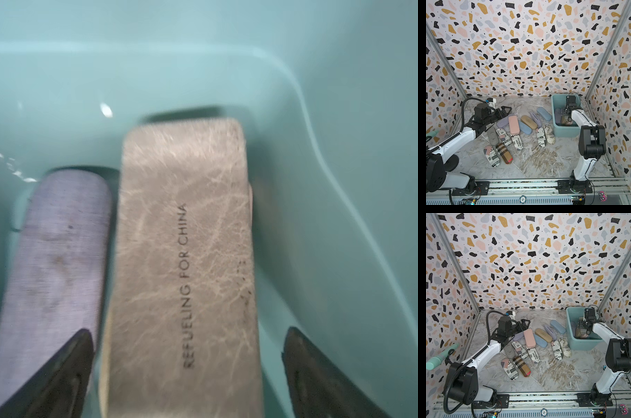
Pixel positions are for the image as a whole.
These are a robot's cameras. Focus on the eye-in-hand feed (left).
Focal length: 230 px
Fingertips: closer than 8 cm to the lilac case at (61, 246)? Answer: no
